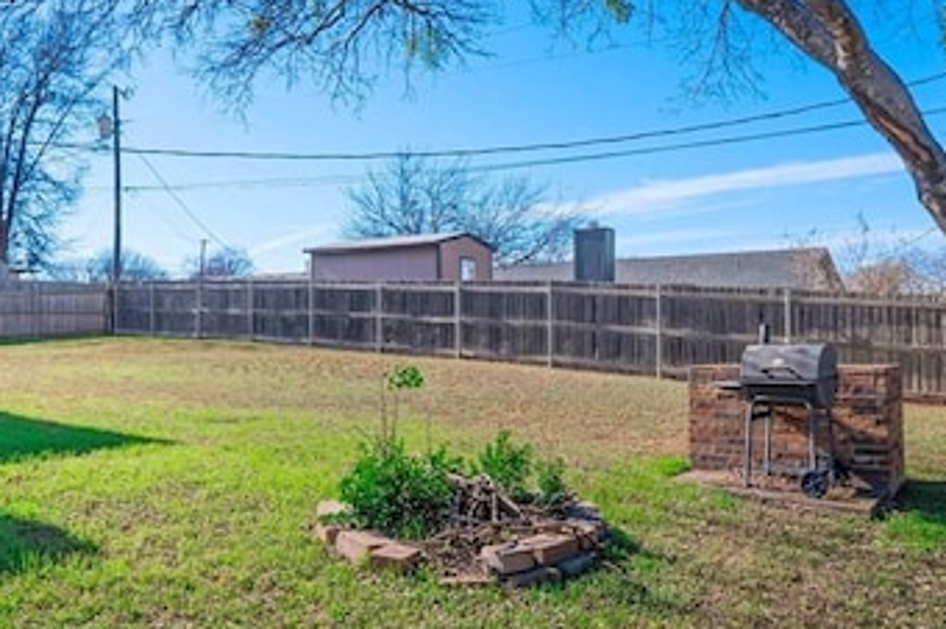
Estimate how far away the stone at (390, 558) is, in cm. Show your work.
Edges: (365, 550), (423, 560)
Physical size ~ 27.0 cm
Apparent size = sqrt((423 - 365)**2 + (560 - 550)**2) = 59 px
Focal length ~ 800 px
Depth = focal length * physical size / apparent size = 800 * 27.0 / 59 = 366.1 cm
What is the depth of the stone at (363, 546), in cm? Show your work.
Edges: (331, 541), (393, 553)
Physical size ~ 30.5 cm
Apparent size = sqrt((393 - 331)**2 + (553 - 541)**2) = 63 px
Depth = focal length * physical size / apparent size = 800 * 30.5 / 63 = 387.3 cm
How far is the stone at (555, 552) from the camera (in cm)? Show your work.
Edges: (523, 549), (581, 541)
Physical size ~ 27.7 cm
Apparent size = sqrt((581 - 523)**2 + (549 - 541)**2) = 59 px
Depth = focal length * physical size / apparent size = 800 * 27.7 / 59 = 375.6 cm
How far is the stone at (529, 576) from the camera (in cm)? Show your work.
Edges: (501, 582), (562, 573)
Physical size ~ 27.6 cm
Apparent size = sqrt((562 - 501)**2 + (582 - 573)**2) = 62 px
Depth = focal length * physical size / apparent size = 800 * 27.6 / 62 = 356.1 cm
